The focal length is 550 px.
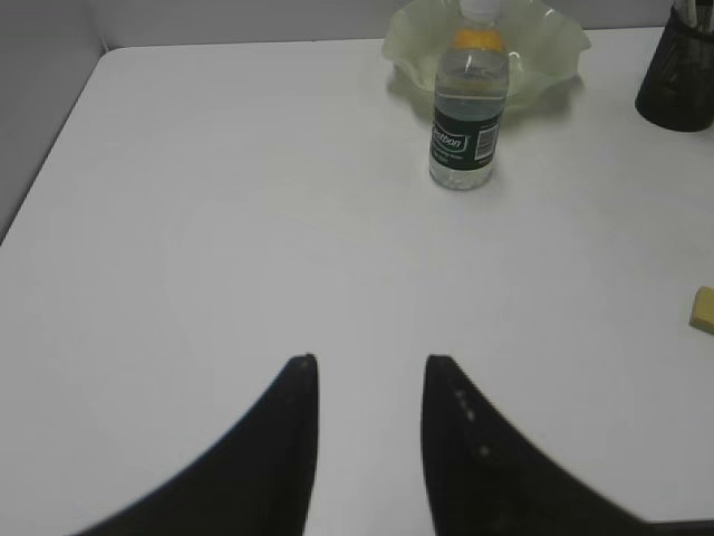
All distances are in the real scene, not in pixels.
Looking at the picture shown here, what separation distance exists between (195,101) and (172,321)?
294mm

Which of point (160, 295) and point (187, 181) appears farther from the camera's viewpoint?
point (187, 181)

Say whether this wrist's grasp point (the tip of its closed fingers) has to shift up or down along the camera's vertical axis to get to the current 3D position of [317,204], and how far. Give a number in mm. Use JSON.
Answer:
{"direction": "up", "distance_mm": 71}

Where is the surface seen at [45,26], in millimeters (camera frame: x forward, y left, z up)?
(548, 309, 220)

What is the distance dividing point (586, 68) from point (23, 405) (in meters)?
0.64

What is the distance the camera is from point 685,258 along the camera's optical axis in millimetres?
443

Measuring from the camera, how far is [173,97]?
2.005 ft

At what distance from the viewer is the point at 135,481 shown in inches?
13.15

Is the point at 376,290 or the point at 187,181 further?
the point at 187,181

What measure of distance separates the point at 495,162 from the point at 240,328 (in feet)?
0.94

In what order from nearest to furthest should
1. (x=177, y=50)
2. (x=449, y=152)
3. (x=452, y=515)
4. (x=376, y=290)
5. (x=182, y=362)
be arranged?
1. (x=452, y=515)
2. (x=182, y=362)
3. (x=376, y=290)
4. (x=449, y=152)
5. (x=177, y=50)

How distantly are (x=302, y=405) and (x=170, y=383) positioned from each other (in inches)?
12.29

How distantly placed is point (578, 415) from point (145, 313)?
314mm

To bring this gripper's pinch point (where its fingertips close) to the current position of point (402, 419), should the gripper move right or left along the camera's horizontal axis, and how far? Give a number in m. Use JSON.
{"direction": "right", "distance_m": 0.027}

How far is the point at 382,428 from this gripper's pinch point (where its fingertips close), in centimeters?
24.7

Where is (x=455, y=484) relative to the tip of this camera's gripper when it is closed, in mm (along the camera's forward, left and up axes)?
(-34, -13, -5)

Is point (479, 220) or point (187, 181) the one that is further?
point (187, 181)

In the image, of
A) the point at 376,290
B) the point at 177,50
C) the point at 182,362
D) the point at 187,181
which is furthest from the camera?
the point at 177,50

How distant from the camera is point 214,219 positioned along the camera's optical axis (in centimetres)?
48.2

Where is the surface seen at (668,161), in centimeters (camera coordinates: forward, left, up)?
(52.4, -29.5, 8.2)

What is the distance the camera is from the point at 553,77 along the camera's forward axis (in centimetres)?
54.6

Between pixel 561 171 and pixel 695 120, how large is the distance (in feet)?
0.51

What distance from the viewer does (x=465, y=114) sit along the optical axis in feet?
1.46

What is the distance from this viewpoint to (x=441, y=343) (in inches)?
15.50

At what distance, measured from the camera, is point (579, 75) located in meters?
0.62

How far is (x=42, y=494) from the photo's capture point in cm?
33.0

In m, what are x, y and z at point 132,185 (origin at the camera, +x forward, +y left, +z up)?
(0.515, 0.210, 0.058)
